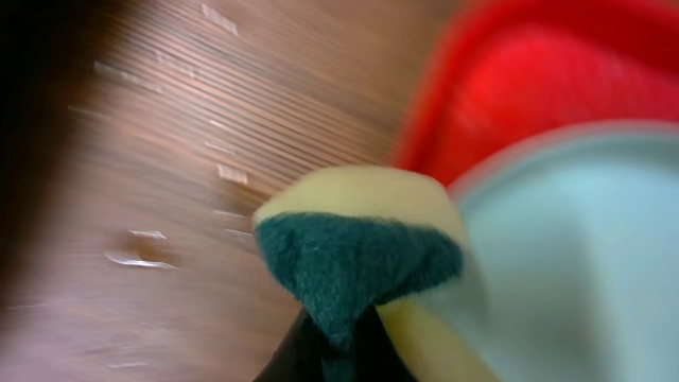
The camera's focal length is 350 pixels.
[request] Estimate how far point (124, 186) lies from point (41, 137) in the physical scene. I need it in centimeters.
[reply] ~4.0 centimetres
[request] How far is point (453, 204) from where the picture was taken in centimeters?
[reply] ~13.8 centimetres
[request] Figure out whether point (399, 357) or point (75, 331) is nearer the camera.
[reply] point (399, 357)
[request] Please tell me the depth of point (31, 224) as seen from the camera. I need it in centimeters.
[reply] ~14.3 centimetres
